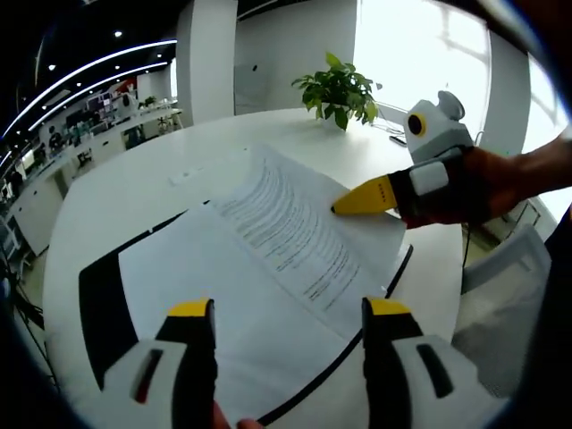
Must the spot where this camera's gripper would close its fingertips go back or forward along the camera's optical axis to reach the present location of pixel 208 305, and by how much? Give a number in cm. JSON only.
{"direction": "back", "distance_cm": 2.1}

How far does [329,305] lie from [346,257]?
71mm

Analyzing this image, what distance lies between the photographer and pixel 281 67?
7.403 feet

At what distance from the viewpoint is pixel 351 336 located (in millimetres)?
155

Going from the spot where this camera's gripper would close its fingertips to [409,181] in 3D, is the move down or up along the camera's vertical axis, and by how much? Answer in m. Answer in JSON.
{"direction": "up", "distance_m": 0.083}

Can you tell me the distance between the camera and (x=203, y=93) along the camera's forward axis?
2.067 meters

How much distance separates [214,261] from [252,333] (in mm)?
104

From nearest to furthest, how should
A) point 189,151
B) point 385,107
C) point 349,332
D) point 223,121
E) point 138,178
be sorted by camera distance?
point 349,332
point 138,178
point 189,151
point 223,121
point 385,107

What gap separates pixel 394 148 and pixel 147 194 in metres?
0.888

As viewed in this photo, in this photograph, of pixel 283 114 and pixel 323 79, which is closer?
pixel 323 79

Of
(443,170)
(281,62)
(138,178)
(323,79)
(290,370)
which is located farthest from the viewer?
(281,62)

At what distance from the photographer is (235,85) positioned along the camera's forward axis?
287.3 cm

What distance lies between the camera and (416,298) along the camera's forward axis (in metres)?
0.189

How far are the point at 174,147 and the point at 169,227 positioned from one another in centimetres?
47.1

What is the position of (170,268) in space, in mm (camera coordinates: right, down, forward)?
(-156, 71, 207)

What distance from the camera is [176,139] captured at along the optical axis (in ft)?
2.159

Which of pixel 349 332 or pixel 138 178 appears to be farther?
pixel 138 178

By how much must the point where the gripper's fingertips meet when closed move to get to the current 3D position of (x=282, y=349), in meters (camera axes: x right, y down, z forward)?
(-0.009, 0.069, 0.030)

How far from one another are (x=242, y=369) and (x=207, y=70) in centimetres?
299.7

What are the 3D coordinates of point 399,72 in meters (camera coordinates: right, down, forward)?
(1.330, -1.705, 1.475)

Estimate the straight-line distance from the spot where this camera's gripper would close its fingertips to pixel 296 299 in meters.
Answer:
0.080

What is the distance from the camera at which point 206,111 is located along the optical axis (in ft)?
7.447

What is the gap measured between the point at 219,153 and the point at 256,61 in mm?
3106

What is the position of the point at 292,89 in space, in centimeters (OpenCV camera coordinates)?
(6.8, -188.6, 239.6)

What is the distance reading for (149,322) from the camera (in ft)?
0.479

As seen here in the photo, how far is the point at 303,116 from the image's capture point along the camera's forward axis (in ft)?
3.420
